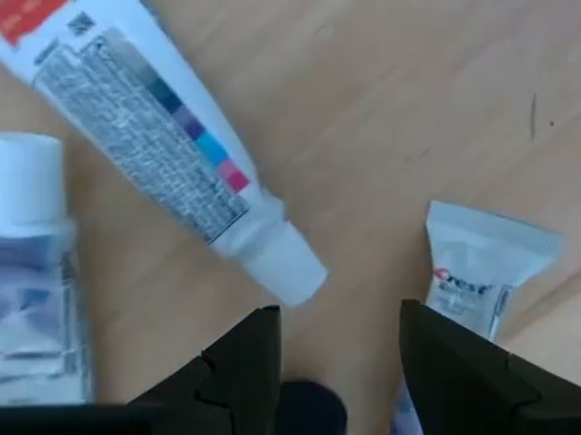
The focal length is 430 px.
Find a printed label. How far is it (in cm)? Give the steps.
Location: (143, 125)
Endpoints: (62, 44), (237, 217)
Apparent size = sqrt((237 - 62)^2 + (217 - 44)^2) = 246 px
True size: about 5.3 cm
Depth = focal length * true size / apparent size = 430 * 5.3 / 246 = 9.3 cm
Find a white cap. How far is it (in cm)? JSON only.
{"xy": [23, 182], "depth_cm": 9.3}
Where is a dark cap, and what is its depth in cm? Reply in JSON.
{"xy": [310, 423], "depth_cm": 12.7}
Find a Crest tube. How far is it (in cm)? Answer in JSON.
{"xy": [472, 281], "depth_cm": 12.8}
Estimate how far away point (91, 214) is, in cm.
11.5
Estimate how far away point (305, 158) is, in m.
0.119
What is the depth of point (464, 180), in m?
0.128
